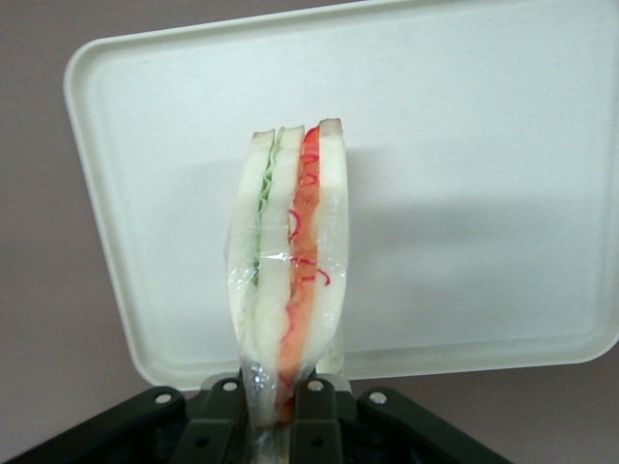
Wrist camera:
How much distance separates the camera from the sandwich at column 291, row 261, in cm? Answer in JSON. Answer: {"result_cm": 13.8}
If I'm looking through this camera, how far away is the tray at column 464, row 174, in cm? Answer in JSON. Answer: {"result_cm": 26.2}
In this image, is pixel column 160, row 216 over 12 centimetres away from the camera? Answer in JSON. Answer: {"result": true}
